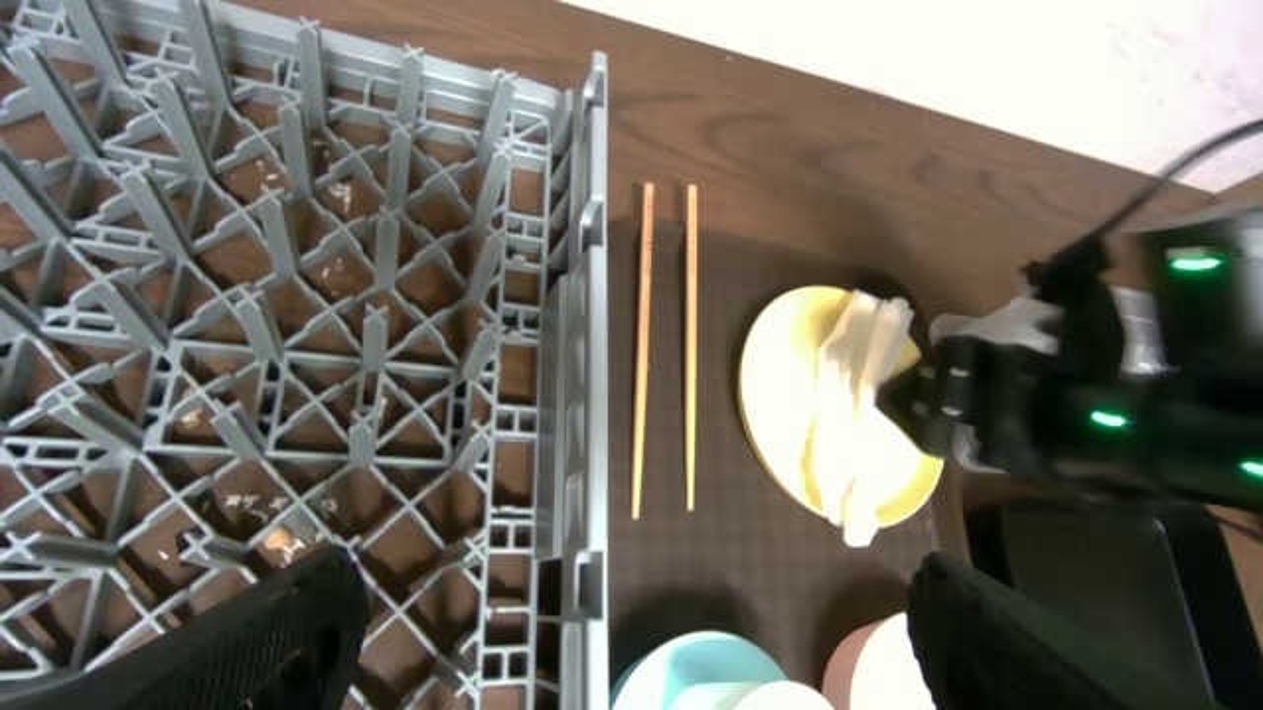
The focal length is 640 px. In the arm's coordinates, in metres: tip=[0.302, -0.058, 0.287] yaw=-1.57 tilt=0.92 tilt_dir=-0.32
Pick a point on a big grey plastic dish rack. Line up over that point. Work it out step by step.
Big grey plastic dish rack: pixel (172, 486)
Going straight down, the gripper lands at: (427, 609)
Offset right in the image ≈ -0.127 m
Offset up in the image ≈ 0.053 m
Image right, in the arm's axes = (cos(yaw), sin(yaw)) = (cos(-1.57), sin(-1.57)) = (0.001, -1.000)
Image up, in the arm's axes = (-sin(yaw), cos(yaw)) = (1.000, 0.001)
Move = offset right × image right + offset up × image up = -0.127 × (0.001, -1.000) + 0.053 × (1.000, 0.001) = (0.053, 0.127) m
Goal = tip + move = (0.302, -0.058) + (0.053, 0.127) = (0.355, 0.069) m
Length of the move = √(0.053² + 0.127²) = 0.138 m
Lined up before the move (within 0.02 m)? 0.138 ≥ 0.02, so no
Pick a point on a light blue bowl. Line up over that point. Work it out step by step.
Light blue bowl: pixel (707, 657)
Going straight down, the gripper lands at: (427, 609)
Offset right in the image ≈ 0.146 m
Offset up in the image ≈ -0.023 m
Image right, in the arm's axes = (cos(yaw), sin(yaw)) = (cos(-1.57), sin(-1.57)) = (0.001, -1.000)
Image up, in the arm's axes = (-sin(yaw), cos(yaw)) = (1.000, 0.001)
Move = offset right × image right + offset up × image up = 0.146 × (0.001, -1.000) + (-0.023) × (1.000, 0.001) = (-0.023, -0.146) m
Goal = tip + move = (0.302, -0.058) + (-0.023, -0.146) = (0.279, -0.204) m
Length of the move = √((-0.023)² + (-0.146)²) = 0.148 m
Lined up before the move (within 0.02 m)? 0.148 ≥ 0.02, so no
